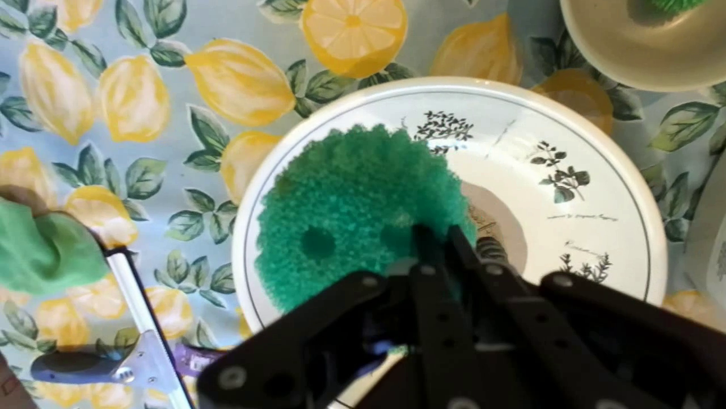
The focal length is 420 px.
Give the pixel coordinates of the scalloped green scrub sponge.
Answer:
(357, 198)

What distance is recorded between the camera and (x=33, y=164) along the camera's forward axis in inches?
16.42

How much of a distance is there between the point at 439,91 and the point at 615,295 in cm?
18.6

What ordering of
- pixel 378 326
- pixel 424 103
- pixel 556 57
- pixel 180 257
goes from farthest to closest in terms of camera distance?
pixel 180 257 → pixel 556 57 → pixel 424 103 → pixel 378 326

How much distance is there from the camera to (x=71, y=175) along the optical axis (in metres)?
0.416

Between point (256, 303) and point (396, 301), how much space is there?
0.901ft

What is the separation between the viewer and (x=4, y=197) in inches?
17.25

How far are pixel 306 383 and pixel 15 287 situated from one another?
0.515 metres

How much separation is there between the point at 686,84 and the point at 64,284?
1.896 ft

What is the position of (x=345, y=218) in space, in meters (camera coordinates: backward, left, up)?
(-0.164, 0.008, -0.005)

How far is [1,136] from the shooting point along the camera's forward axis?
40.9cm

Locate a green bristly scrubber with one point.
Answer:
[678, 5]

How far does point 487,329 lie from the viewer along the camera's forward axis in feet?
0.405

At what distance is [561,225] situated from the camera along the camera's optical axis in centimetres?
35.0

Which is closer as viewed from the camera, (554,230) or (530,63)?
(530,63)

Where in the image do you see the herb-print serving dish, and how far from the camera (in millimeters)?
(624, 245), 316 millimeters

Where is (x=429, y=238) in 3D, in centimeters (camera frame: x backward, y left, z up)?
(-15.4, -2.4, -1.2)

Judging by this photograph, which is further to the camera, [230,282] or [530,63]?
[230,282]

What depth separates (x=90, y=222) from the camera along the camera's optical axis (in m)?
0.435

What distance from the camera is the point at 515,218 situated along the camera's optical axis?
36.0 centimetres
